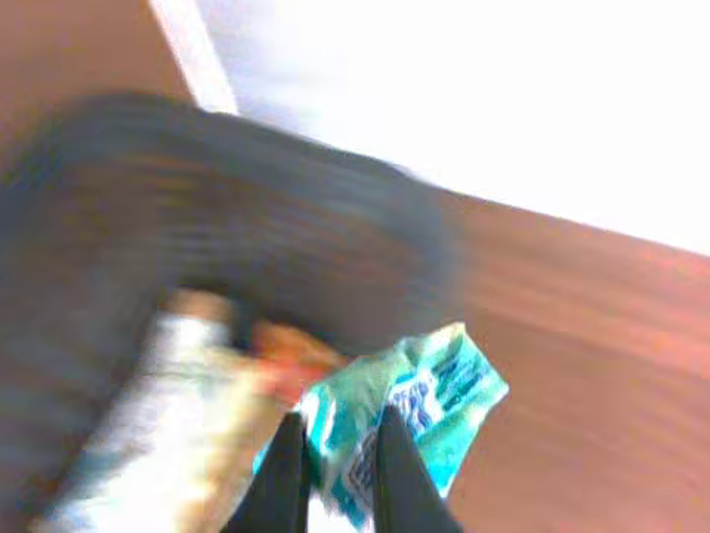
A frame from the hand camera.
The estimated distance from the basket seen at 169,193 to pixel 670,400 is 0.520m.
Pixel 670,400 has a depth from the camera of 0.484m.
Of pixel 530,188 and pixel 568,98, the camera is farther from pixel 530,188.
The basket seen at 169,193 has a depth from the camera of 0.401m.
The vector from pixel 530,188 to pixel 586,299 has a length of 0.144m.
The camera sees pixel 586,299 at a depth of 0.547m.
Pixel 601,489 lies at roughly 0.449m from the camera.
